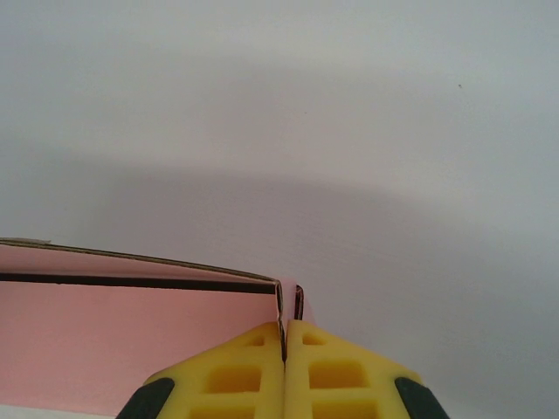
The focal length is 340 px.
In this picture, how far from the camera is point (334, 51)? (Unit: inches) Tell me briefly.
Measured from the camera, point (334, 51) is 11.7 inches away.
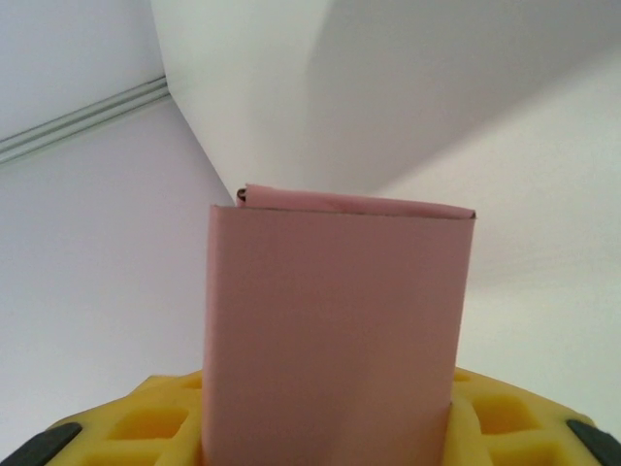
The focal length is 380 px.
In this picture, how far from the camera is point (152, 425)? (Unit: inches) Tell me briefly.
Measured from the camera, point (152, 425) is 2.7 inches away.
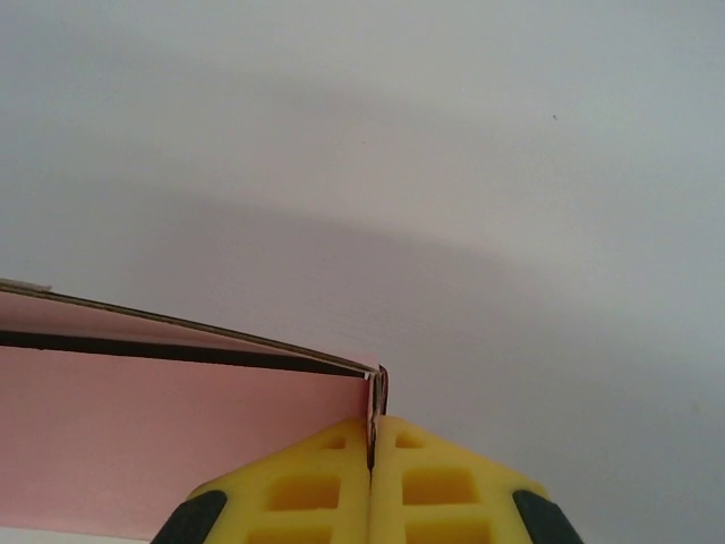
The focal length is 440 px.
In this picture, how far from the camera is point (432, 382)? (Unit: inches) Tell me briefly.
Measured from the camera, point (432, 382) is 8.1 inches away.
